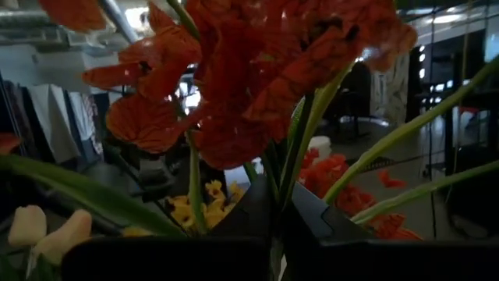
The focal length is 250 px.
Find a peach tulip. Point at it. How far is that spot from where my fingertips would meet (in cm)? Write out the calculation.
Where the fingertips would meet: pixel (276, 183), depth ≈ 10.9 cm
Peach tulip: pixel (28, 227), depth ≈ 28.8 cm
Forward = object depth - fingertip depth = 28.8 - 10.9 = 17.9 cm
Right of the fingertips ≈ -26.9 cm
Down from the fingertips ≈ 8.2 cm
Total distance = √(forward² + right² + down²) = √(17.9² + (-26.9)² + 8.2²) = 33.3 cm
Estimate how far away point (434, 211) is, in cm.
217.8
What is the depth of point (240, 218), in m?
0.066
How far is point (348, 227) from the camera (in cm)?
6.2
